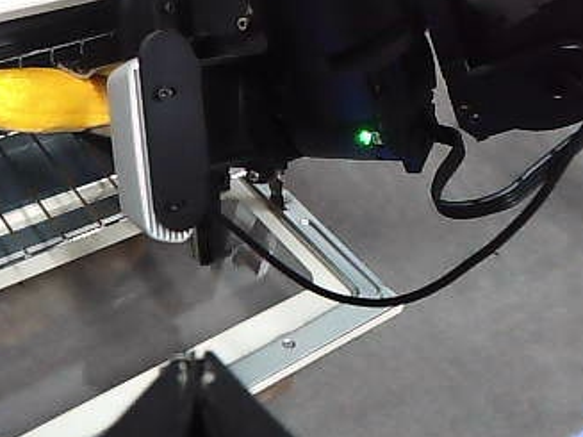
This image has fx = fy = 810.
If you stood behind the camera looking the way it points, which hand would be on the side of the corn: right or left? Return JSON.
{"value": "left"}
Which side of the gripper, from the camera's view, would an incorrect description put the corn on, left or right? Return JSON.
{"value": "right"}
